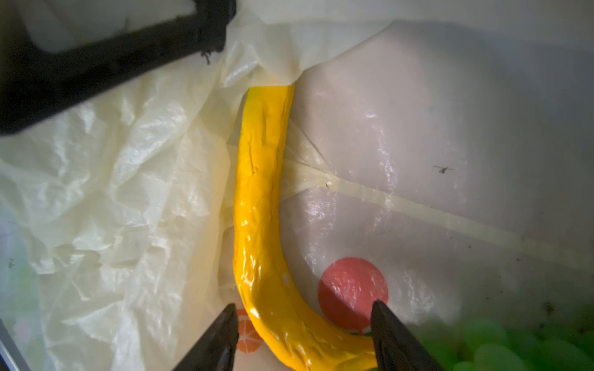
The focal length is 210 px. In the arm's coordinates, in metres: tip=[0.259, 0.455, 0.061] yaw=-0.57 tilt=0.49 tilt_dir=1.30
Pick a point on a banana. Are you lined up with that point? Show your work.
Banana: at (308, 344)
Spot straight below the gripper: (310, 275)
Gap right in the image ≈ 0.002 m
Gap up in the image ≈ -0.027 m
Image right, in the arm's axes = (cos(yaw), sin(yaw)) = (cos(-0.57), sin(-0.57)) = (0.842, -0.540)
Image up, in the arm's axes = (-sin(yaw), cos(yaw)) = (0.540, 0.842)
Move = gap right × image right + gap up × image up = 0.002 × (0.842, -0.540) + (-0.027) × (0.540, 0.842) = (-0.013, -0.024) m
Target = tip + move = (0.259, 0.455) + (-0.013, -0.024) = (0.246, 0.431) m
Distance to move = √((-0.013)² + (-0.024)²) = 0.027 m
Lined up (within 0.02 m)? 0.027 ≥ 0.02, so no
